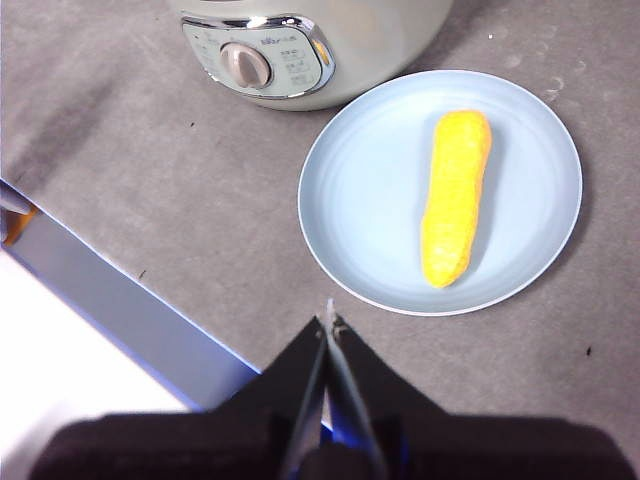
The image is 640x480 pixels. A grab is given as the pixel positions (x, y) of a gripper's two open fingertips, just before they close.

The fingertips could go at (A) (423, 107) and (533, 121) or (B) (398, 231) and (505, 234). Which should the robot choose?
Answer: B

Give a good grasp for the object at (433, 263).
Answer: [[416, 199], [496, 205]]

